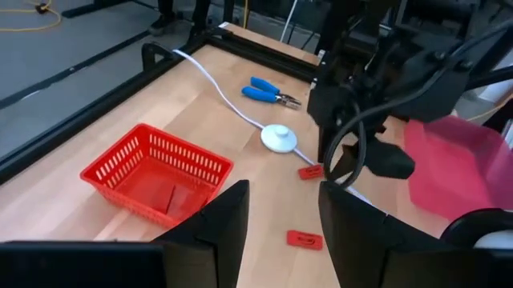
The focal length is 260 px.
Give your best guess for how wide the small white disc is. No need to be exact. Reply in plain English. It measures about 7 centimetres.
